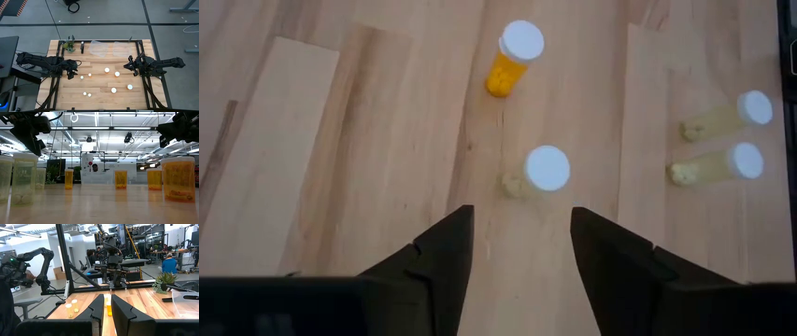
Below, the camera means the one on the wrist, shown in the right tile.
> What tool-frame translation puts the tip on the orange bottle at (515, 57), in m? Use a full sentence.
The move that takes the tool tip to the orange bottle at (515, 57), in its own frame, is 0.002 metres to the left, 0.058 metres up and 0.098 metres forward.
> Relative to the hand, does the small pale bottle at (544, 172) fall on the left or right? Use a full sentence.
Measured against the claw, the small pale bottle at (544, 172) lies right.
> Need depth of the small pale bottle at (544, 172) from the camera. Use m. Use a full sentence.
From the viewpoint of this photo, the small pale bottle at (544, 172) is 0.170 metres away.
